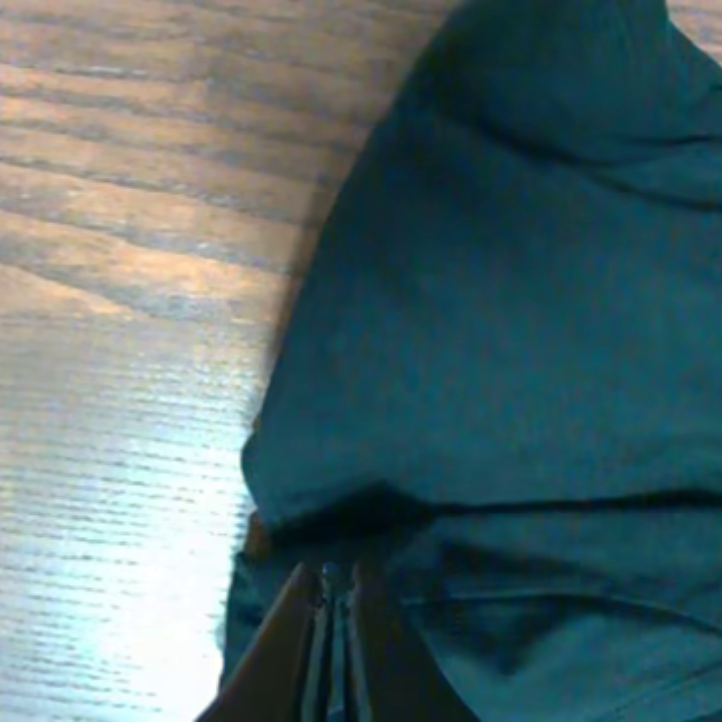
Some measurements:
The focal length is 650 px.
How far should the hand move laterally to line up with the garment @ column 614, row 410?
8.7cm to the right
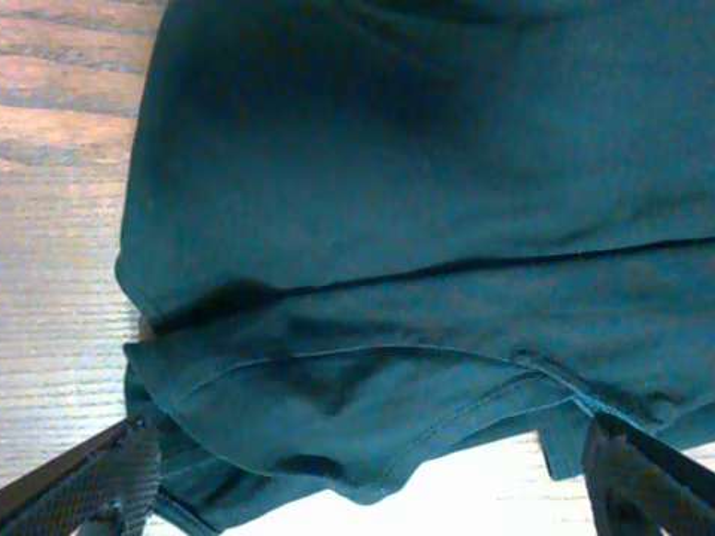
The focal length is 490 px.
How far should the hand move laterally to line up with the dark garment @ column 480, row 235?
4.8cm to the right
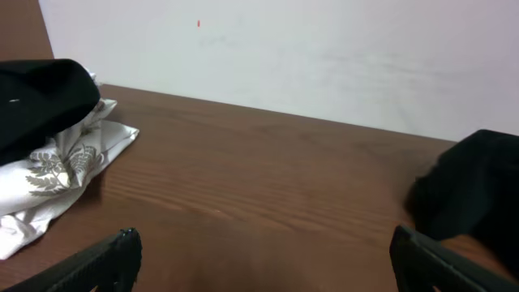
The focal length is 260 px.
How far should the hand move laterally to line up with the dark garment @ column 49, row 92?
22.9cm to the left
